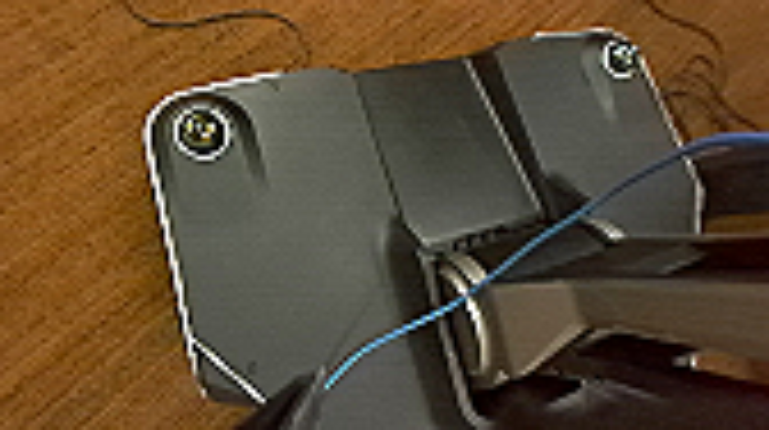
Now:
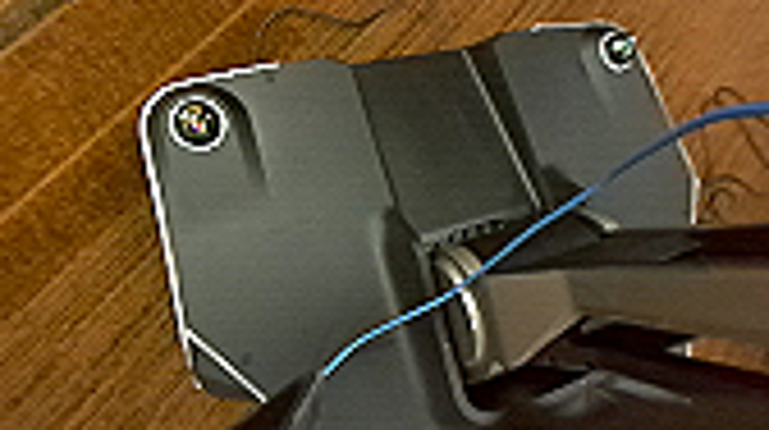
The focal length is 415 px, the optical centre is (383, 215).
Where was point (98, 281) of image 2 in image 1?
[70, 156]
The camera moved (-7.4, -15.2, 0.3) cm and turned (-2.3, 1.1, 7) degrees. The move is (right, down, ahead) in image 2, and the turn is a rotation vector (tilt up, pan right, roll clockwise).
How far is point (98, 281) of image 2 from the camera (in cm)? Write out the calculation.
In image 1: (70, 156)
Lens distortion: small
Corrected for the turn = (70, 156) rotated by (2.3, -1.1, -7) degrees = (50, 178)
Shift in y = 178 - 281 = -103 px
Pixels from centre = 178 - 215 = -37 px
Depth = (focal length · move down - pixels from centre · move ahead) / shift = (415 · (-15.2) - (-37) · 0.3) / (-103) = (-6308 - (-11.1)) / (-103) = -6296.9 / (-103) = 61.1 cm
